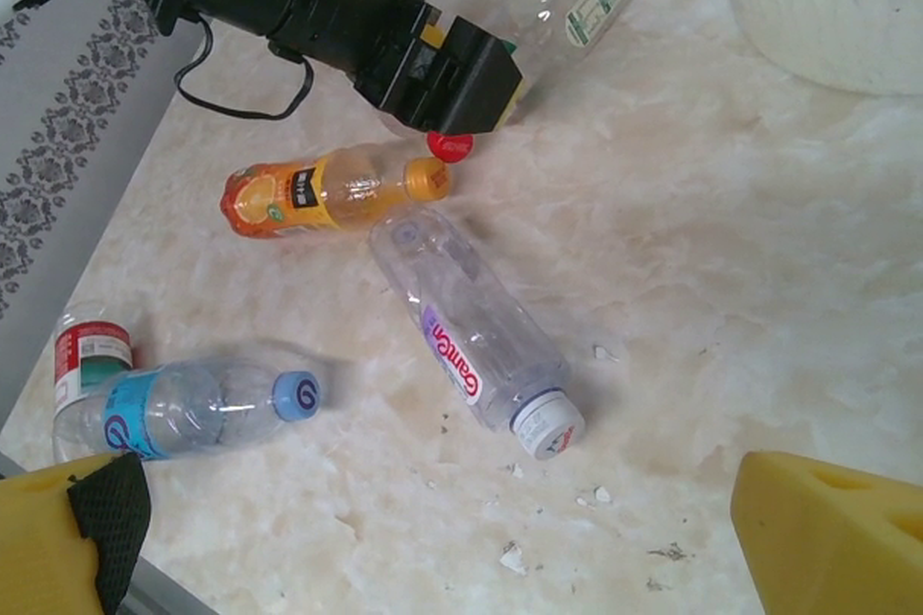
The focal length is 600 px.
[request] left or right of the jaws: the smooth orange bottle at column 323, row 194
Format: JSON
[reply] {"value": "left"}
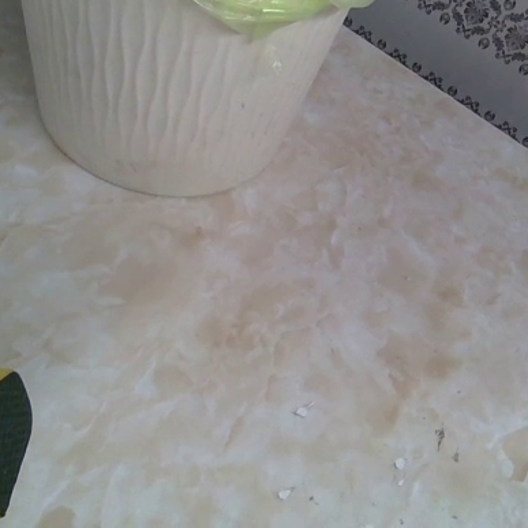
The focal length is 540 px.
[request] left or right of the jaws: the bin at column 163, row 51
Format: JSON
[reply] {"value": "left"}
